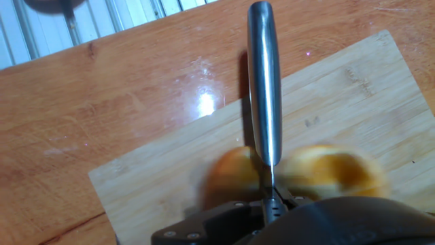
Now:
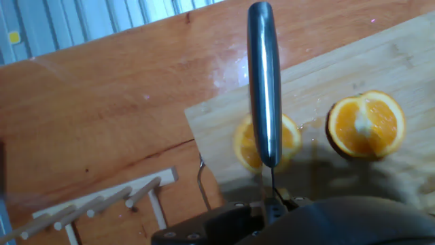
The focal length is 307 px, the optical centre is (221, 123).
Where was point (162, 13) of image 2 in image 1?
[56, 46]
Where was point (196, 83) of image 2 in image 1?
[106, 133]
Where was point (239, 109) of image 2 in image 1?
[166, 164]
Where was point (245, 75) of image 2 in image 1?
[172, 118]
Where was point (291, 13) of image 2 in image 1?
[222, 40]
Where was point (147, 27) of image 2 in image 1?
[34, 64]
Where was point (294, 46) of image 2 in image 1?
[230, 79]
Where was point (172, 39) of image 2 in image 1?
[70, 77]
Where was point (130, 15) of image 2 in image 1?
[10, 50]
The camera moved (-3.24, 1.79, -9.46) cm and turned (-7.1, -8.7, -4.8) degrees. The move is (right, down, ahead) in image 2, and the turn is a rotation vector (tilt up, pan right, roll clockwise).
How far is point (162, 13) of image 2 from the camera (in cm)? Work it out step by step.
Match in image 1: (56, 46)
Lens distortion: small
Without the rotation = (56, 46) rotated by (7.1, 8.7, 4.8) degrees = (115, -1)
Parallax in x = 115 − 162 = -47 px
Pixels from centre = 115 − 221 = -106 px
Depth = (focal length × move right − pixels from centre × move ahead) / parallax = (307 × (-3.24) − (-106) × (-9.46)) / (-47) = (-994.68 − 1002.76) / (-47) = -1997.44 / (-47) = 42.5 cm
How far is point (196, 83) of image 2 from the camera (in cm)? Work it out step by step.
Match in image 1: (106, 133)
Lens distortion: small
Without the rotation = (106, 133) rotated by (7.1, 8.7, 4.8) degrees = (157, 88)
Parallax in x = 157 − 196 = -39 px
Pixels from centre = 157 − 221 = -64 px
Depth = (focal length × move right − pixels from centre × move ahead) / parallax = (307 × (-3.24) − (-64) × (-9.46)) / (-39) = (-994.68 − 605.44) / (-39) = -1600.12 / (-39) = 41.0 cm
